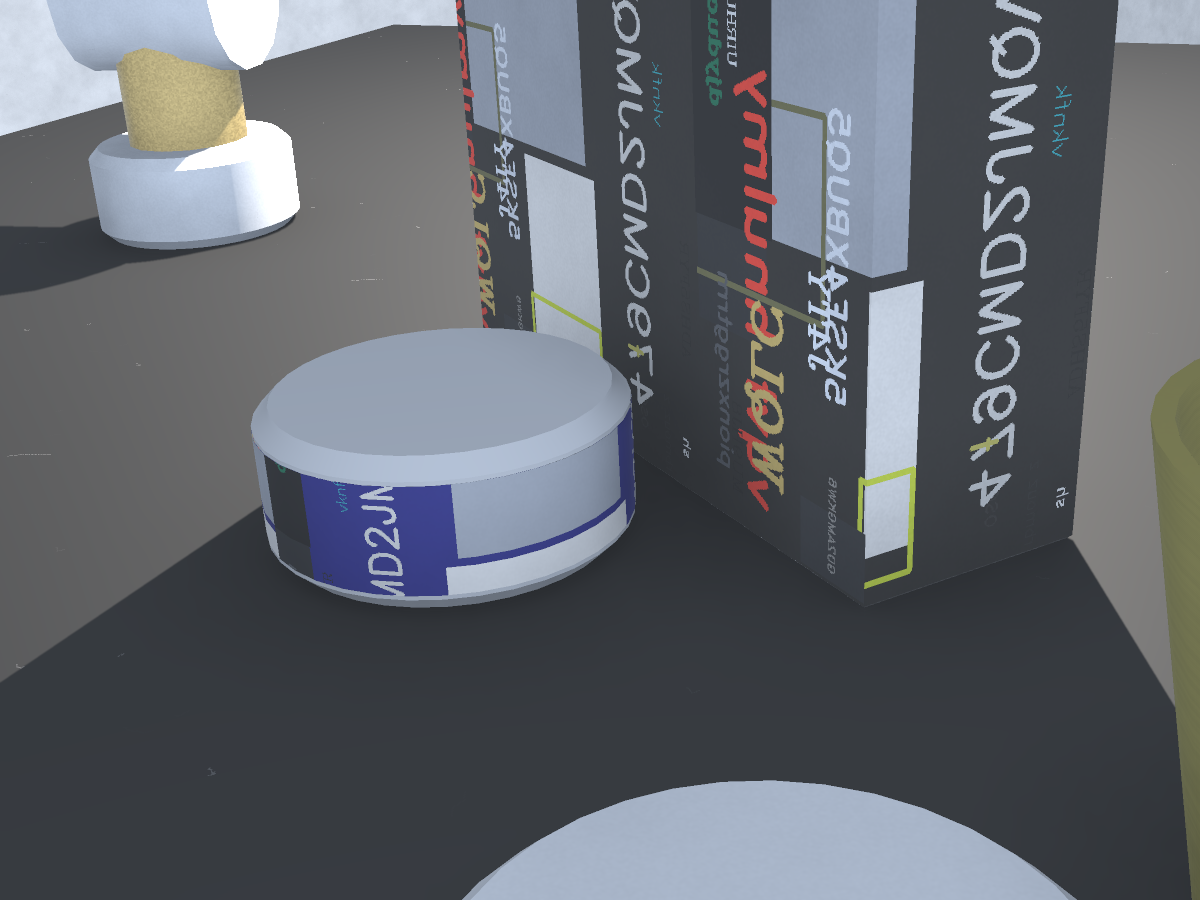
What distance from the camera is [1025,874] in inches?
7.17

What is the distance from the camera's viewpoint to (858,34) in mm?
268

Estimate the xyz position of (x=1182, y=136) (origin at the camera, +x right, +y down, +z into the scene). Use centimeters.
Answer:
(25.8, -13.9, 67.2)

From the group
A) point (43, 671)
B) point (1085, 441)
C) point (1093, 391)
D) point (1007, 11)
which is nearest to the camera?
point (1007, 11)

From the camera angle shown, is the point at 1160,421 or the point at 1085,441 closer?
the point at 1160,421

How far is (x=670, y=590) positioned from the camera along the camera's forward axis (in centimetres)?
32.1

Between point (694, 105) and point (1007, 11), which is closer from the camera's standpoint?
point (1007, 11)

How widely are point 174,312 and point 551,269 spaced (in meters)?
0.169

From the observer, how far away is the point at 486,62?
0.410 meters

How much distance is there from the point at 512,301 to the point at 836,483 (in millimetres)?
153

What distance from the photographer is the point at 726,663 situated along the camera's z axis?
29.4cm

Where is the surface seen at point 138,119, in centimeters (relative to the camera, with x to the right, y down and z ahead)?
(-17.6, -12.6, 58.0)

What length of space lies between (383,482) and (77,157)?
0.511 m

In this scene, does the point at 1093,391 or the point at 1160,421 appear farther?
the point at 1093,391

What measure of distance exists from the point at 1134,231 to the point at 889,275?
0.977 feet

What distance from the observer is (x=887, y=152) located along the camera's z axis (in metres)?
0.273

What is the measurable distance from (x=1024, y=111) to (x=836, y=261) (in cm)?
4.5

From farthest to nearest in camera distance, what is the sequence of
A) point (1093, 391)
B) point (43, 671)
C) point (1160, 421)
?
point (1093, 391)
point (43, 671)
point (1160, 421)

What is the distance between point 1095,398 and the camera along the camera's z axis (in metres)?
0.405

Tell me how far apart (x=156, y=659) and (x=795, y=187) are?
158mm

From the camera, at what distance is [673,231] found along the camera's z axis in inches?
13.46

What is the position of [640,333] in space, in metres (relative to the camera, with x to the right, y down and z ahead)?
(0.010, -0.028, 0.368)

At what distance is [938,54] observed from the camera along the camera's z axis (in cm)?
27.1
